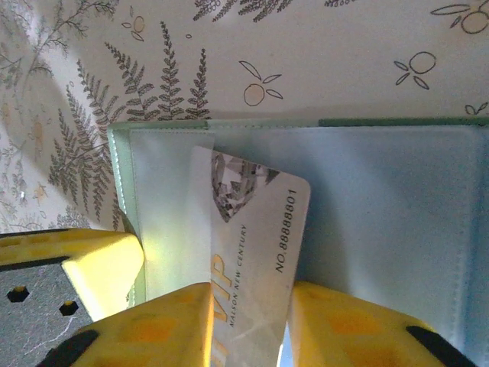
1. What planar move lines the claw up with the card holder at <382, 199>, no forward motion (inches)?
Needs 1.5 inches right and 1.2 inches up to point at the card holder at <382, 199>.
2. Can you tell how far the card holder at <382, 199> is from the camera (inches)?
I'd estimate 3.3 inches.
